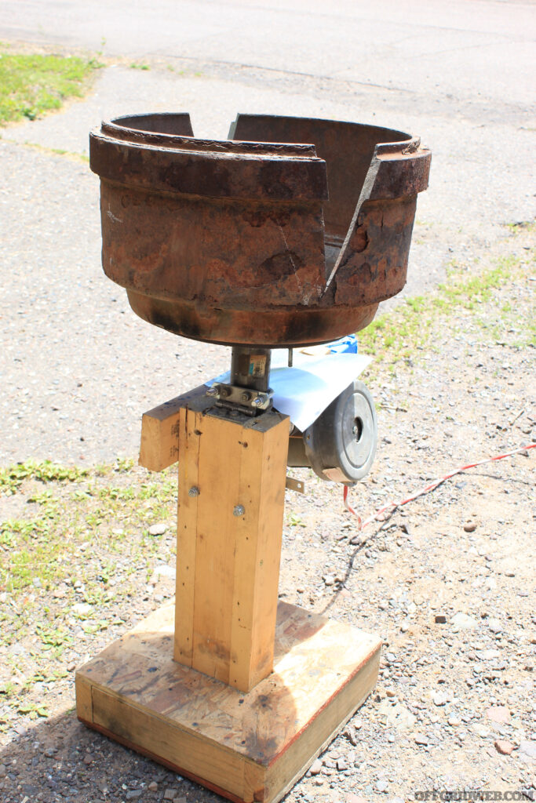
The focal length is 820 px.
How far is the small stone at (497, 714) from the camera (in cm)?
248.0
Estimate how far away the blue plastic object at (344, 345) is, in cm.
272.1
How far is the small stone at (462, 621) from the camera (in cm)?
285.4
